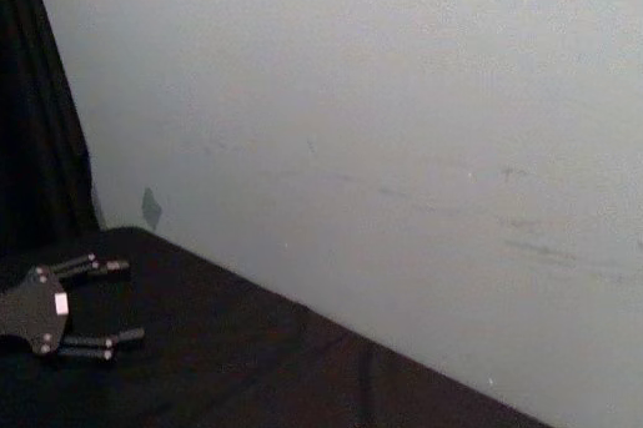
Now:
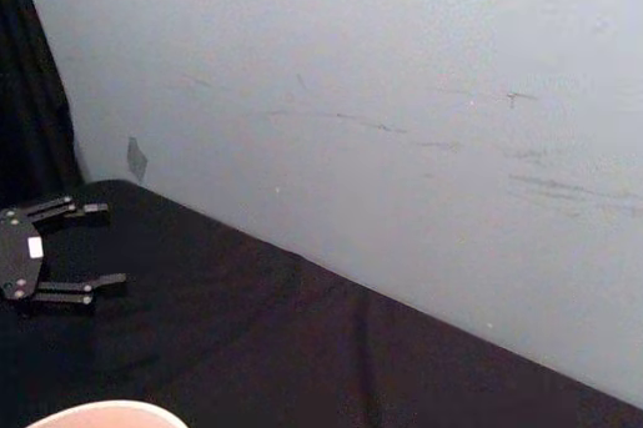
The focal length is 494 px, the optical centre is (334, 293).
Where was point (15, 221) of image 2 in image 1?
[43, 278]
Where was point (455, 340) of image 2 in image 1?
[455, 392]
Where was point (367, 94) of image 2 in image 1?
[373, 161]
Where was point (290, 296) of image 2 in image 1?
[297, 346]
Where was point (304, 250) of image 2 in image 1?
[310, 300]
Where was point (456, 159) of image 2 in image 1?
[455, 224]
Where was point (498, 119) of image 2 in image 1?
[494, 190]
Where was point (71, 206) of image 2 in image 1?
[95, 264]
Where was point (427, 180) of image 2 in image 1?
[428, 241]
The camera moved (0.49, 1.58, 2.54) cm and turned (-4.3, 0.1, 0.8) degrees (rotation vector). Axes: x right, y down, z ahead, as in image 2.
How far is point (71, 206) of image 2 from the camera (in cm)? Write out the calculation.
Match in image 1: (95, 264)
Lens distortion: small
With the camera's turn undone = (95, 264) rotated by (4.3, -0.1, -0.8) degrees = (92, 230)
Shift in y = 230 − 206 = 24 px
Pixels from centre = 230 − 293 = -63 px
Depth = (focal length × move down − pixels from centre × move ahead) ÷ shift = (494 × 1.58 − (-63) × 2.54) ÷ 24 = (780.52 − (-160.02)) ÷ 24 = 940.54 ÷ 24 = 39.2 cm
